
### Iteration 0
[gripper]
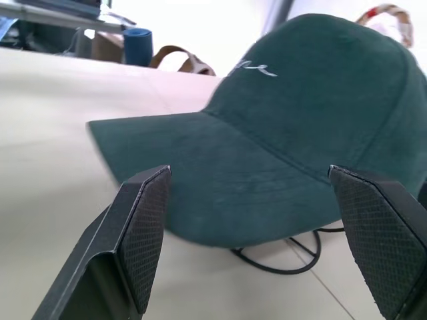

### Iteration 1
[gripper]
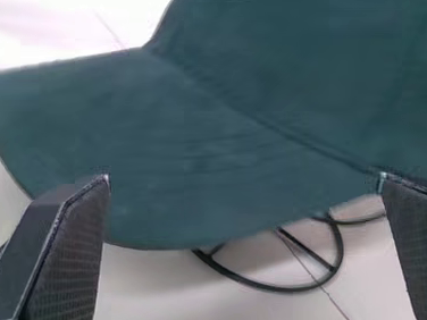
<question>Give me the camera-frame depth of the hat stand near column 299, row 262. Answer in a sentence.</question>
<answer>The z-distance from the camera to the hat stand near column 299, row 262 is 0.286 m.</answer>
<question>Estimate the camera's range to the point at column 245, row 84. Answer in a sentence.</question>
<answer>Relative to the camera, the point at column 245, row 84 sits at a depth of 0.239 m.</answer>
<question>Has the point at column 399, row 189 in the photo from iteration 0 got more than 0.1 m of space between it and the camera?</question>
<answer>no</answer>
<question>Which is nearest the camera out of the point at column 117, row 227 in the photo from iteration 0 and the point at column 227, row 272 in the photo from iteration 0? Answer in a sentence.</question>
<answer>The nearer to the camera, of the point at column 117, row 227 in the photo from iteration 0 and the point at column 227, row 272 in the photo from iteration 0, is the point at column 117, row 227 in the photo from iteration 0.</answer>
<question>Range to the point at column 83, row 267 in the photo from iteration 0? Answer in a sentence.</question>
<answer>In camera coordinates, the point at column 83, row 267 in the photo from iteration 0 has a depth of 0.054 m.</answer>
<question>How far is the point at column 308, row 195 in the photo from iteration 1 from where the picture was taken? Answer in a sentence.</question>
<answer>The z-distance from the camera to the point at column 308, row 195 in the photo from iteration 1 is 0.188 m.</answer>
